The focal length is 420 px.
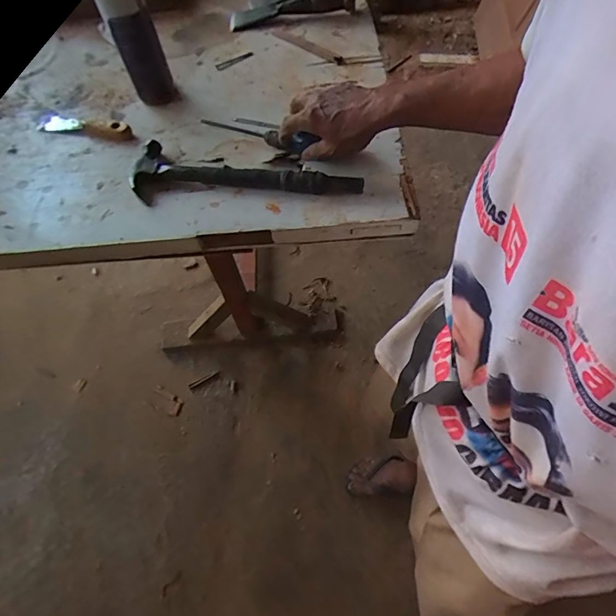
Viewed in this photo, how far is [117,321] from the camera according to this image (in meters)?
1.566

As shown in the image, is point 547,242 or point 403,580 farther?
point 403,580

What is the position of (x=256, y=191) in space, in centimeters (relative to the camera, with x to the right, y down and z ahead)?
(-7.2, -16.4, 58.8)

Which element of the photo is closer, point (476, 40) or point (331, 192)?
point (331, 192)

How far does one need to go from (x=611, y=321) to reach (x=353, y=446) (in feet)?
3.960

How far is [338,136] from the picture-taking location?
51.2 cm

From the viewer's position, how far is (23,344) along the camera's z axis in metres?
1.431

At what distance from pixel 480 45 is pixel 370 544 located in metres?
2.189

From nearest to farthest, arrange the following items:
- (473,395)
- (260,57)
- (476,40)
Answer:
(473,395) → (260,57) → (476,40)

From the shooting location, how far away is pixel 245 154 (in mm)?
624

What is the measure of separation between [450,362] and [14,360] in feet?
5.039

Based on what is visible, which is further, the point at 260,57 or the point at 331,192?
the point at 260,57

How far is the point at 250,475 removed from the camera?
4.004 ft

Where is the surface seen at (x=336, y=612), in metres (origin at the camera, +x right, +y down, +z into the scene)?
(0.072, 0.760, 1.048)

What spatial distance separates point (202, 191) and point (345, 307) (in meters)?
0.916

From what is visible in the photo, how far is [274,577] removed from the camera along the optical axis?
43.52 inches

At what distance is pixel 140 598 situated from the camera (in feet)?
3.582

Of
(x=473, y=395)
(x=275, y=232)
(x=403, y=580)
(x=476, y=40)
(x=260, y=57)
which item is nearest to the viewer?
(x=473, y=395)

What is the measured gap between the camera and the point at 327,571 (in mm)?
1111

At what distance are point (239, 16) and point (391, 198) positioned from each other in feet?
1.788

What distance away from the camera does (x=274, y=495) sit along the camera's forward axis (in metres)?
1.203

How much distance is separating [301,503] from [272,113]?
1016 mm

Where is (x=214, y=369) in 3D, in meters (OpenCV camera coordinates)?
(-0.304, 0.199, 1.361)
